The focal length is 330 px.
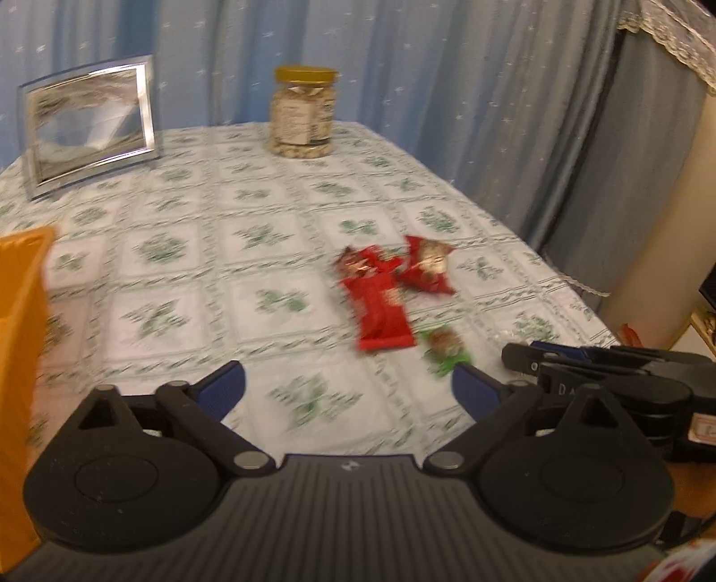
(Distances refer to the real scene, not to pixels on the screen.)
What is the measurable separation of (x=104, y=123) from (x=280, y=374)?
438mm

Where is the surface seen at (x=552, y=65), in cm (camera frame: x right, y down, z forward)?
(70.3, -75.3, 80.9)

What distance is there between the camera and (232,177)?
402mm

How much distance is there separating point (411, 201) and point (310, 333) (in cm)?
24.6

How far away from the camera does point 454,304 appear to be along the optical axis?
0.278 meters

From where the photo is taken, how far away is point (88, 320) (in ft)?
0.659

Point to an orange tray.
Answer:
[20,340]

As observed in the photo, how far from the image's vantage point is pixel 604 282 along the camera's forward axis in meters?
1.040

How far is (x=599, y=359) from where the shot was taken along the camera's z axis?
16.4cm

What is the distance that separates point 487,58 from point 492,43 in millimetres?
54

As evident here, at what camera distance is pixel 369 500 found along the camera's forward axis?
1.95 inches

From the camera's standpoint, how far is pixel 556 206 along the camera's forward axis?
1098 mm

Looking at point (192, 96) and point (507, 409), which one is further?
point (192, 96)

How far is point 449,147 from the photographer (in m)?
0.860

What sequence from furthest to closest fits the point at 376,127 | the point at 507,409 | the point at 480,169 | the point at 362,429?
the point at 480,169
the point at 376,127
the point at 362,429
the point at 507,409

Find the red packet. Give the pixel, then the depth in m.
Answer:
[381,311], 0.232 m

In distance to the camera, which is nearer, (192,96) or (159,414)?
(159,414)

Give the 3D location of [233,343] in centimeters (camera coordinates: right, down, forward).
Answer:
(-7.9, 4.1, 21.5)

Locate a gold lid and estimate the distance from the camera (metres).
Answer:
(306, 74), 0.406 metres

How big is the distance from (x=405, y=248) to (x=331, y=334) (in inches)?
5.50
